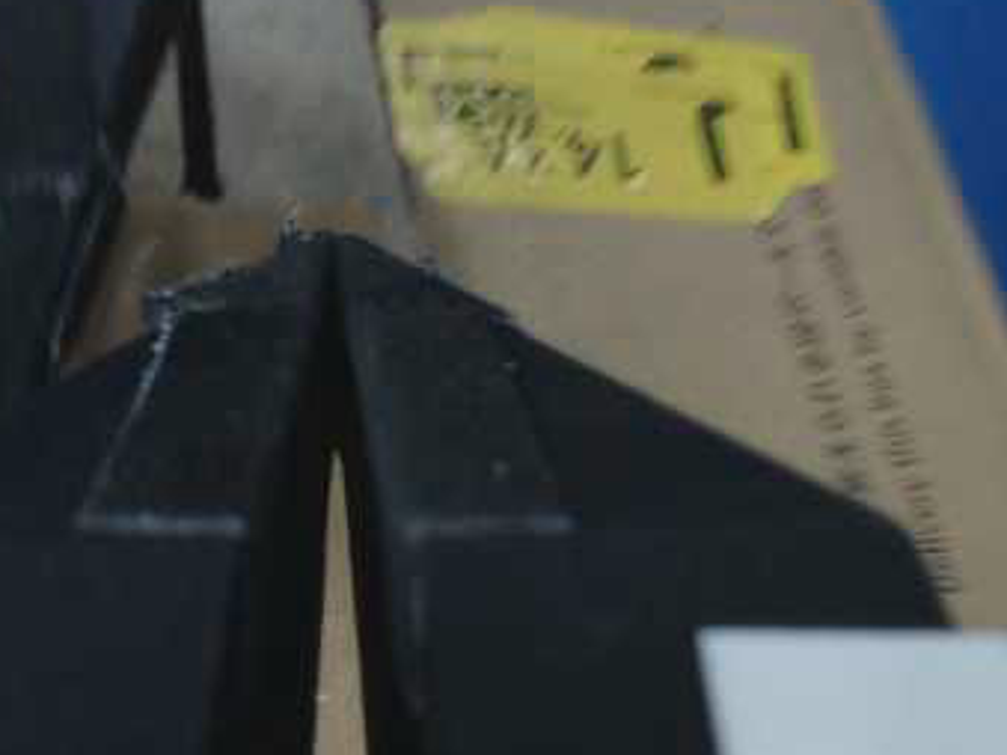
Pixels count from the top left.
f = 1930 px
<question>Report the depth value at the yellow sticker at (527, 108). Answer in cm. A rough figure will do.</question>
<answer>26</answer>
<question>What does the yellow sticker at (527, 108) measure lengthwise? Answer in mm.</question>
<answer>61</answer>
